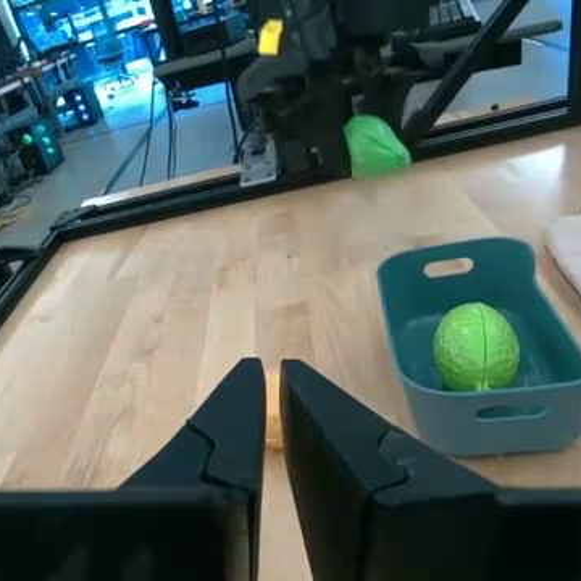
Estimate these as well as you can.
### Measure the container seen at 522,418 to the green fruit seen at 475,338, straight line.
0.057 metres

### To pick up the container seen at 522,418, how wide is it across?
0.106 metres

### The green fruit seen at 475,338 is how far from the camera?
0.309 metres

